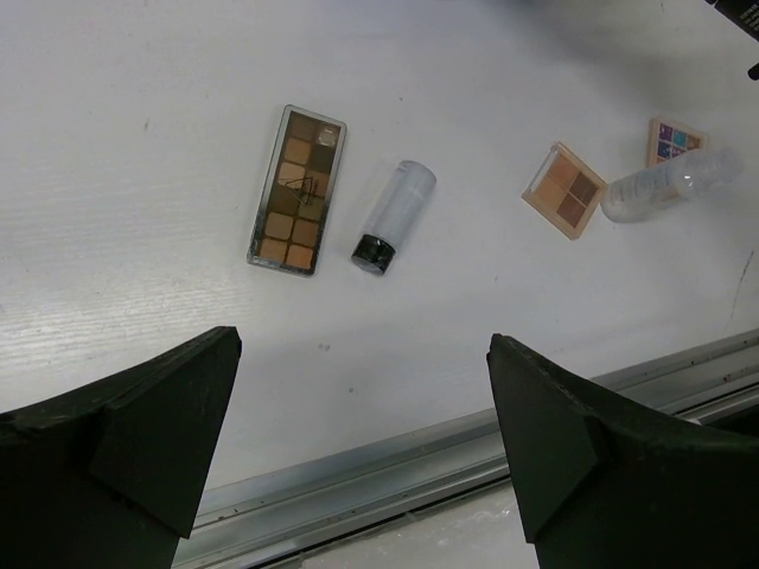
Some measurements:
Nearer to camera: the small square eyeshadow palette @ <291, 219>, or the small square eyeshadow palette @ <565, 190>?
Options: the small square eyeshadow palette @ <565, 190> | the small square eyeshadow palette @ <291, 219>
the small square eyeshadow palette @ <291, 219>
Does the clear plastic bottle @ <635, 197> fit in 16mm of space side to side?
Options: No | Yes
No
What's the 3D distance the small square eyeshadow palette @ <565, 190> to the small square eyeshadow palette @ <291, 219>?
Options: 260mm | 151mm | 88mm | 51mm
260mm
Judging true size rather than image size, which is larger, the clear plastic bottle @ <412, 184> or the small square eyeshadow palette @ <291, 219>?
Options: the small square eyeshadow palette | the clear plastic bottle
the small square eyeshadow palette
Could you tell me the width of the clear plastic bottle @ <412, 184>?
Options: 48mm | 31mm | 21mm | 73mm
31mm
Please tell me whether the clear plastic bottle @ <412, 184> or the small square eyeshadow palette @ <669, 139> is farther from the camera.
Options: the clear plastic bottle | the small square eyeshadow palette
the small square eyeshadow palette
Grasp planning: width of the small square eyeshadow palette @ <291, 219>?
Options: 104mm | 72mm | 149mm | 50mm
50mm
